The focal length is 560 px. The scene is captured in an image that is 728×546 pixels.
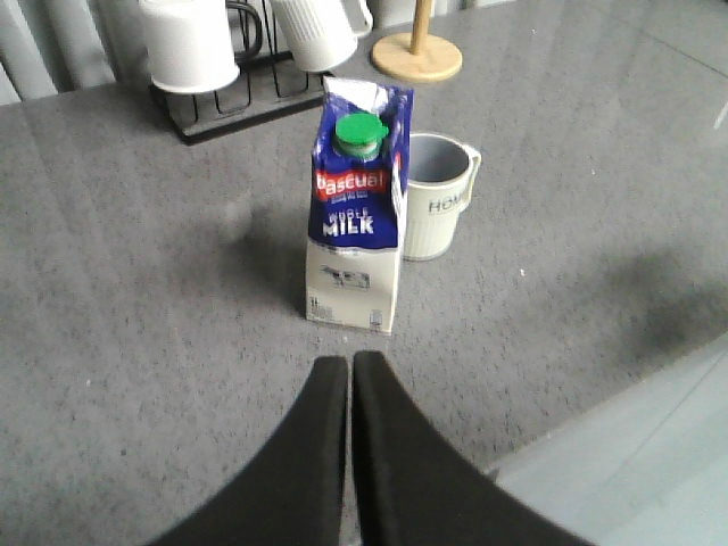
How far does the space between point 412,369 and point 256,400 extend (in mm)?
125

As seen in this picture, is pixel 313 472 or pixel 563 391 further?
pixel 563 391

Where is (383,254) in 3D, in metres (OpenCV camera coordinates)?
(0.014, 0.005, 0.399)

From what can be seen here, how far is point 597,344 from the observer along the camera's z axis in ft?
1.533

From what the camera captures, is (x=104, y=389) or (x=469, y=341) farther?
(x=469, y=341)

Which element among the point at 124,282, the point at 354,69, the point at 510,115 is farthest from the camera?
the point at 354,69

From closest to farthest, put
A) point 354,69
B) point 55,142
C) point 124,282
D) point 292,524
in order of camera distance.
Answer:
point 292,524, point 124,282, point 55,142, point 354,69

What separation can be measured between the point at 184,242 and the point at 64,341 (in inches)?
5.31

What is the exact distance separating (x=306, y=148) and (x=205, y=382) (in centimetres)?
31.2

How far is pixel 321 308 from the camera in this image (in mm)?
464

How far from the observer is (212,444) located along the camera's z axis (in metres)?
0.403

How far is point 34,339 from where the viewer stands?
1.494 ft

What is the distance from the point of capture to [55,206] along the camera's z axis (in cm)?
56.4

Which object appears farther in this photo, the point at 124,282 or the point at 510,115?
the point at 510,115

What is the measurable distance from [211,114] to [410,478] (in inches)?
26.10

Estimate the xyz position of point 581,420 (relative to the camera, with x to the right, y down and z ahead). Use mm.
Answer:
(164, 130, 425)

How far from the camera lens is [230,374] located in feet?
1.447

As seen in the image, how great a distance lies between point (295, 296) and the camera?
49.9 cm

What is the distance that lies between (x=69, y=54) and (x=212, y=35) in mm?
255

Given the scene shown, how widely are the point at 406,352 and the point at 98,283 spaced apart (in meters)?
0.279

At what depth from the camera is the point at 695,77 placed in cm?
74.9

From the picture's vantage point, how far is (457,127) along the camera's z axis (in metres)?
0.680

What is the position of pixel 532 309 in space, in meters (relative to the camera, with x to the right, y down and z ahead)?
(0.148, 0.055, 0.491)
